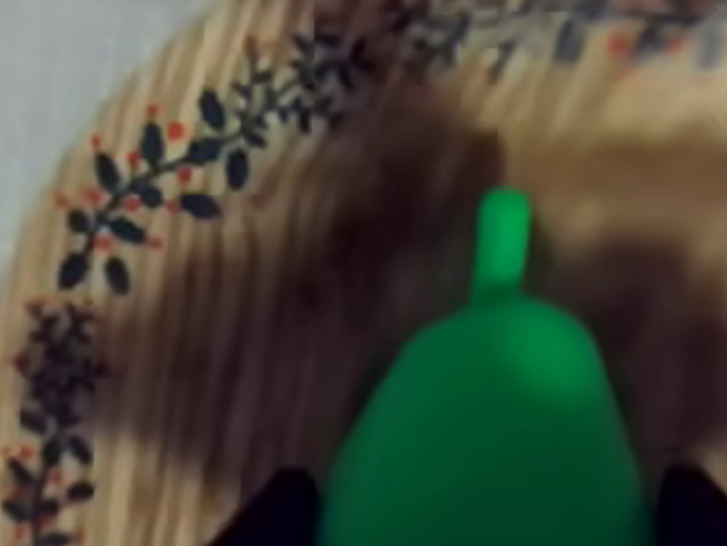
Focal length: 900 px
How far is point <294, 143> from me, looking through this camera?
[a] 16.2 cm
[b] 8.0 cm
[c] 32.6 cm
[a]
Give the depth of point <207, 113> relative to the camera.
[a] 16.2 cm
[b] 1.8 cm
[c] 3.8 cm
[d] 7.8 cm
[a]
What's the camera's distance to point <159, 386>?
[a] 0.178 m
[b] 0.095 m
[a]
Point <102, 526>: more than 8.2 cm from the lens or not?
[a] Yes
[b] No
[a]
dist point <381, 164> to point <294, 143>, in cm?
1.6 cm
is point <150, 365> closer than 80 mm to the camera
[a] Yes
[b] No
[b]
